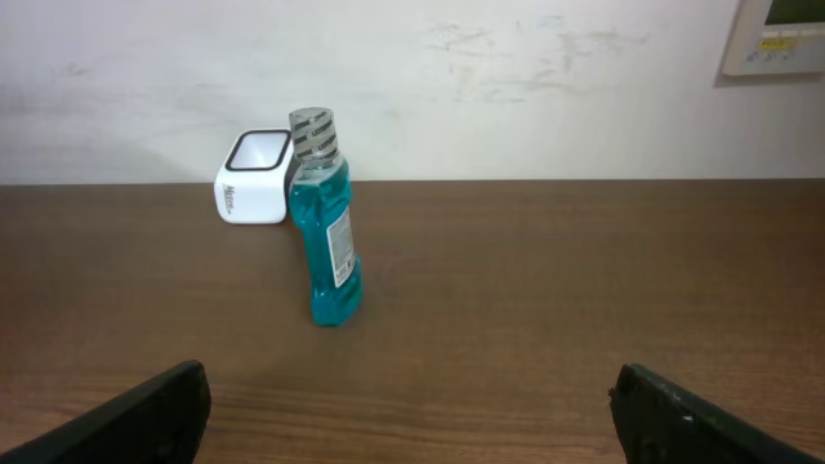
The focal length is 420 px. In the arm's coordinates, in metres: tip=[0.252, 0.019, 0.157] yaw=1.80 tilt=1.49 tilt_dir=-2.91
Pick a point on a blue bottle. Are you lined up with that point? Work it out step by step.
Blue bottle: pixel (319, 191)
Where the gripper would land if it went straight down: below the image
Error right in the image ≈ -0.068 m
Error up in the image ≈ 0.207 m
Image right, in the arm's axes = (cos(yaw), sin(yaw)) = (cos(1.80), sin(1.80)) = (-0.227, 0.974)
Image up, in the arm's axes = (-sin(yaw), cos(yaw)) = (-0.974, -0.227)
Move = error right × image right + error up × image up = -0.068 × (-0.227, 0.974) + 0.207 × (-0.974, -0.227) = (-0.186, -0.113) m
Goal = tip + move = (0.252, 0.019) + (-0.186, -0.113) = (0.066, -0.094) m
Distance to move = √((-0.186)² + (-0.113)²) = 0.218 m
Lined up (within 0.02 m)? 0.218 ≥ 0.02, so no
